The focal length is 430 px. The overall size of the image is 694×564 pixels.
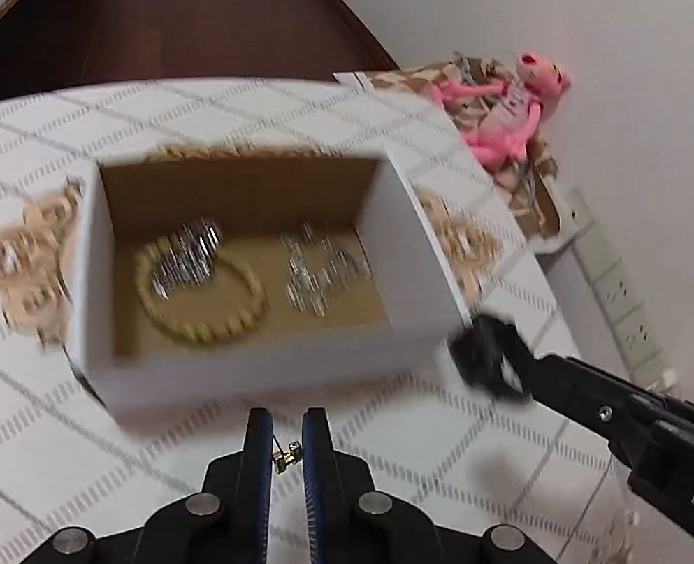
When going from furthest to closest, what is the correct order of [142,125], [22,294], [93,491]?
1. [142,125]
2. [22,294]
3. [93,491]

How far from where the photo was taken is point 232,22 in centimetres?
138.4

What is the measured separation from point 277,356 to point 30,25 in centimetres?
185.3

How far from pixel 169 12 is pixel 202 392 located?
1.728 metres

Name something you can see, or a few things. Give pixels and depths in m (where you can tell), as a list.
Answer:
- jewelry box (253, 372): 0.188 m
- patterned table (1, 463): 0.158 m
- gold earring (286, 453)

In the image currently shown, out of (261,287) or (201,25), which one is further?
(201,25)

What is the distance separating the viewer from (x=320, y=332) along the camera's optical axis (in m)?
0.261

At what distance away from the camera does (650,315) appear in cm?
61.9

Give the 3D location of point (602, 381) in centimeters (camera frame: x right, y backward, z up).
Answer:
(9.2, -13.1, -3.3)

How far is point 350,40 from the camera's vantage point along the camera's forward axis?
5.003 ft

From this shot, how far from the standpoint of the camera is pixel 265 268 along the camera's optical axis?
275 mm

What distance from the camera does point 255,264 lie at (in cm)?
27.3

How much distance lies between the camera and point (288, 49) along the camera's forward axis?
4.418 ft

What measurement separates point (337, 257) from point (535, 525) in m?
0.231

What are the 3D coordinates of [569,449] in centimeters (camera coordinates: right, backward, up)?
(17.0, -27.2, -11.9)

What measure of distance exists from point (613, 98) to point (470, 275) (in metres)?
0.605

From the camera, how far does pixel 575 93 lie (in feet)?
2.323

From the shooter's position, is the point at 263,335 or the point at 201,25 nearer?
the point at 263,335
